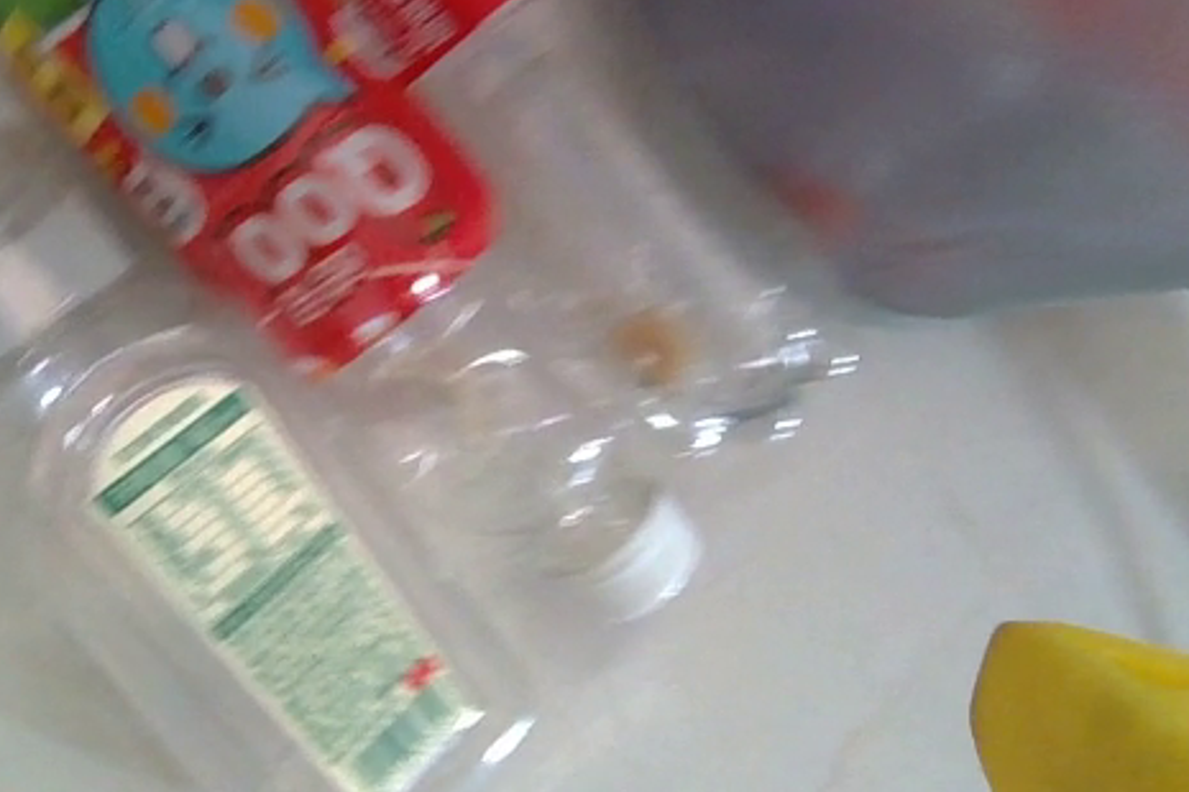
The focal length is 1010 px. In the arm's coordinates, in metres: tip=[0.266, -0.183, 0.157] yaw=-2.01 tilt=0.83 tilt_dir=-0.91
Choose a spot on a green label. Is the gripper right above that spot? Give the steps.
Green label: pixel (213, 504)
Going straight down, the gripper lands at: (250, 640)
Gap right in the image ≈ -0.008 m
Gap up in the image ≈ 0.021 m
Image right, in the arm's axes = (cos(yaw), sin(yaw)) = (cos(-2.01), sin(-2.01)) = (-0.425, -0.905)
Image up, in the arm's axes = (-sin(yaw), cos(yaw)) = (0.905, -0.425)
Move = gap right * image right + gap up * image up = -0.008 * (-0.425, -0.905) + 0.021 * (0.905, -0.425) = (0.022, -0.002) m
Target = tip + move = (0.266, -0.183) + (0.022, -0.002) = (0.288, -0.185) m
Length of the move = sqrt(0.022^2 + (-0.002)^2) = 0.022 m
Lined up (within 0.02 m)? 0.022 >= 0.02, so no
